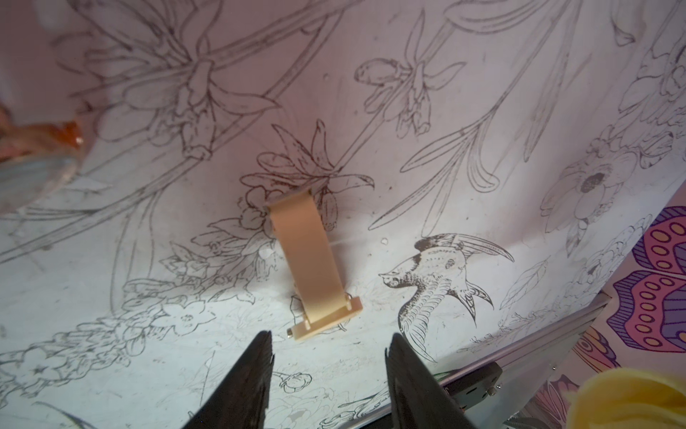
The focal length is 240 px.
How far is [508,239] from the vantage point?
169 millimetres

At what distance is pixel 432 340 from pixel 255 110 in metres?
0.213

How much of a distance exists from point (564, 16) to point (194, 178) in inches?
6.25

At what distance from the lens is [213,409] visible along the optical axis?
6.0 cm

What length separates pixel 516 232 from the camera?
16.9 centimetres

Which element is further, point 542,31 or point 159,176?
point 542,31

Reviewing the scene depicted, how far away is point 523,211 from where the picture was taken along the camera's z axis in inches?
6.29

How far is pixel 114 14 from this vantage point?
0.056 metres

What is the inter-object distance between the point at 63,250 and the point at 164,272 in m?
0.028

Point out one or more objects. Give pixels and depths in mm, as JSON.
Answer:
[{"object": "tan strap", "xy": [306, 256], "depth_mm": 80}]

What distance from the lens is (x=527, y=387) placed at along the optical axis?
1.322ft

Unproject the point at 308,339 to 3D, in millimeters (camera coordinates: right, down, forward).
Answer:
(-14, 71, 141)

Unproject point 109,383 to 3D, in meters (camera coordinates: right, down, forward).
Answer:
(-0.097, 0.071, 0.105)

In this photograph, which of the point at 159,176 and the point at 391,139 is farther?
the point at 391,139

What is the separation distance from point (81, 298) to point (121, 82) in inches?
2.82

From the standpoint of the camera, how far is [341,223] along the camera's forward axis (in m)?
0.109

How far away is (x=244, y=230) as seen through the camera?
0.094m
